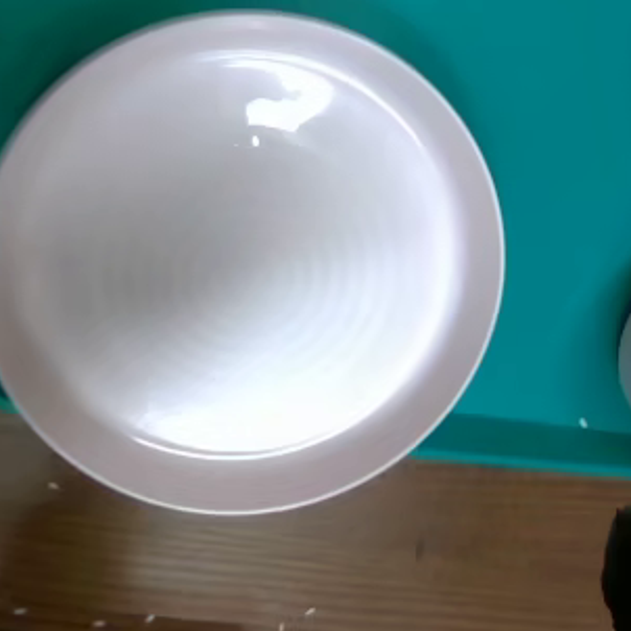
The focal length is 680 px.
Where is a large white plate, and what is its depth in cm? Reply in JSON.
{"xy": [239, 255], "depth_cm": 25.7}
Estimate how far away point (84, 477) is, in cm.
30.5
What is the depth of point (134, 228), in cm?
24.7
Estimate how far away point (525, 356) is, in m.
0.297
